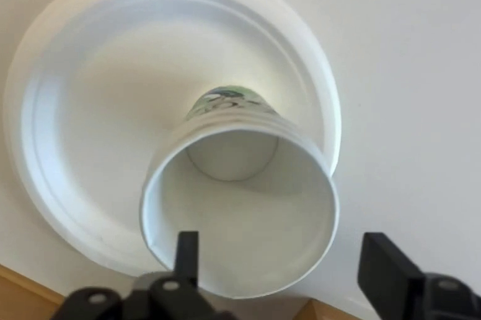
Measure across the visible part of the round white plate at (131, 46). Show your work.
True span ≈ 22.4 cm
Edge pixels: (21, 180), (304, 23)
Span in the image = sqrt((304 - 21)^2 + (180 - 23)^2) = 324 px
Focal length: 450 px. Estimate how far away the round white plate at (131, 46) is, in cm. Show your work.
Depth = focal length * true span / span in the image = 450 * 22.4 / 324 = 31.1 cm
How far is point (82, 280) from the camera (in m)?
0.387
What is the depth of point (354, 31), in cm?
28.5
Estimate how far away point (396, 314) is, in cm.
13.6
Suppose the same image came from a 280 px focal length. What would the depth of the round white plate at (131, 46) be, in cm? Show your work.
Depth = focal length * true span / span in the image = 280 * 22.4 / 324 = 19.4 cm
